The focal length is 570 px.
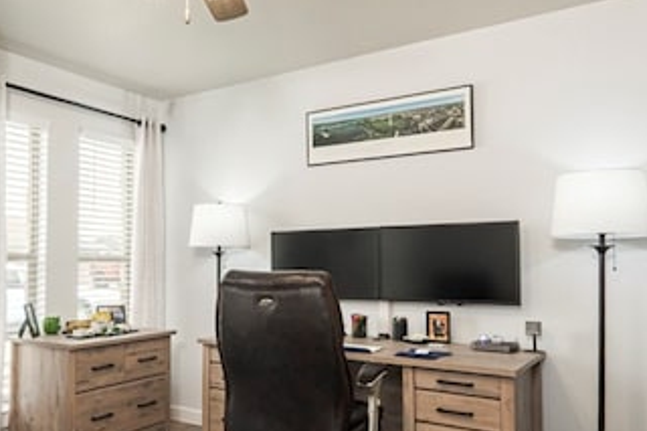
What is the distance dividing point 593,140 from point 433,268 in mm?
958

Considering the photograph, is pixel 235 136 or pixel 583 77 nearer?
pixel 583 77

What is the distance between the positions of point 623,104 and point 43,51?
315 cm

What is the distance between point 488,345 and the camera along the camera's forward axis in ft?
9.73

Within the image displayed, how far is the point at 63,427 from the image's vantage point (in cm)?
279

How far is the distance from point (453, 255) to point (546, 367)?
0.73m

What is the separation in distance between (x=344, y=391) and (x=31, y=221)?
2.40 metres

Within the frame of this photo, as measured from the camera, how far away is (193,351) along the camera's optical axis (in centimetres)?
409

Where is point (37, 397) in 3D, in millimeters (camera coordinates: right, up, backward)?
(-1632, -1031, -2927)

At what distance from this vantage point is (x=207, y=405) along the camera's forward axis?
3187 millimetres

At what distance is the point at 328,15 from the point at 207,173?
1535mm

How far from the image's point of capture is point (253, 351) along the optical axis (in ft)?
6.82

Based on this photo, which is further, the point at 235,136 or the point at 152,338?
the point at 235,136

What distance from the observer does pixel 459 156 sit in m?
3.37

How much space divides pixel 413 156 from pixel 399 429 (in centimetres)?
157

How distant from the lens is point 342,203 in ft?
12.0

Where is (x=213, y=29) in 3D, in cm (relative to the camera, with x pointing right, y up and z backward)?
(-62, 99, -318)

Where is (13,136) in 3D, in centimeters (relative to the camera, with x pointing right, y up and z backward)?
(-189, 48, -330)

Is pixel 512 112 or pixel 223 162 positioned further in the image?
pixel 223 162

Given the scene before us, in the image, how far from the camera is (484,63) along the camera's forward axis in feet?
11.0

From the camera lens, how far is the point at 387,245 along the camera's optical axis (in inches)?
133
